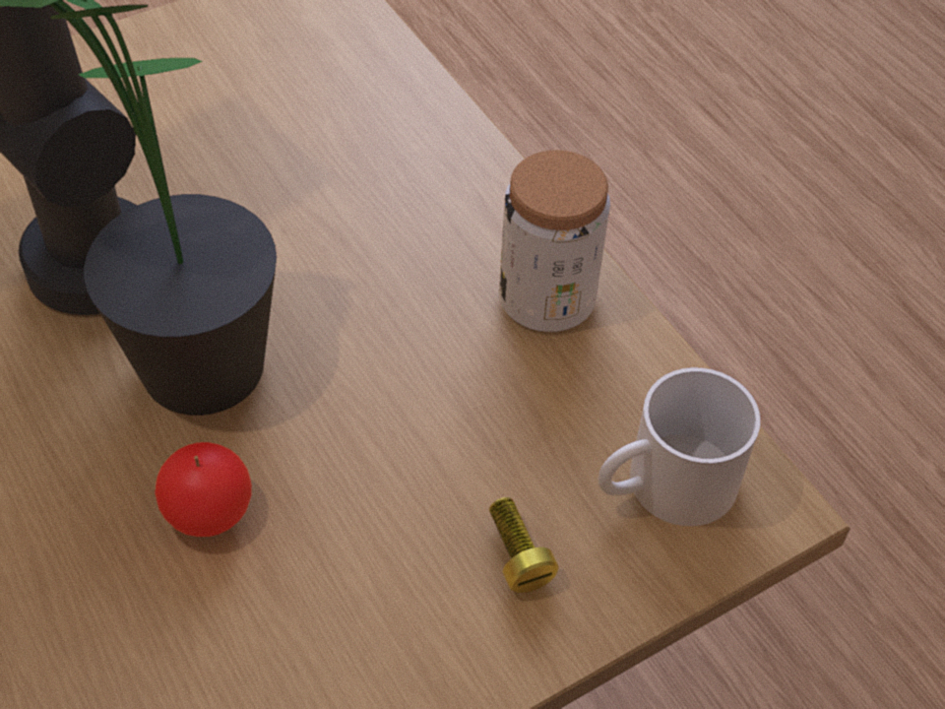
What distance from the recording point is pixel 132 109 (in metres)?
0.880

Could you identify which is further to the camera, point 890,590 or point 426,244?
point 890,590

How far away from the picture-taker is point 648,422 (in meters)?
0.968

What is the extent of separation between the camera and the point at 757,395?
2.050 m

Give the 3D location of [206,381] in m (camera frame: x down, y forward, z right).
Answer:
(0.020, 1.019, -0.198)

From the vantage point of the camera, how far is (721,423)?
103.2cm

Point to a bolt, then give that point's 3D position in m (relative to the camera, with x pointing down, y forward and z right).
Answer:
[522, 550], at (0.139, 0.968, 0.035)

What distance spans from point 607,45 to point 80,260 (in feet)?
5.313

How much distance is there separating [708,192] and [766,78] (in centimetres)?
32.3

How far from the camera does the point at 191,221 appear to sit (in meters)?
1.021

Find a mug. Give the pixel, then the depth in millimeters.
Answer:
[691, 428], 1054 millimeters

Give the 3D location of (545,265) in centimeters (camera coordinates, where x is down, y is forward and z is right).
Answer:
(-6.9, 105.5, 5.6)

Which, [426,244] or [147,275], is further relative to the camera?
[426,244]

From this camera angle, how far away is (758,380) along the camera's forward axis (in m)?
2.067

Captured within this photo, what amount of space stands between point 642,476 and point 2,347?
520 millimetres

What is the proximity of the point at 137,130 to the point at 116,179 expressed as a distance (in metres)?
0.164

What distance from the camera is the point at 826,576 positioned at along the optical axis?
1.865m

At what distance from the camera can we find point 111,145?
101.8 cm
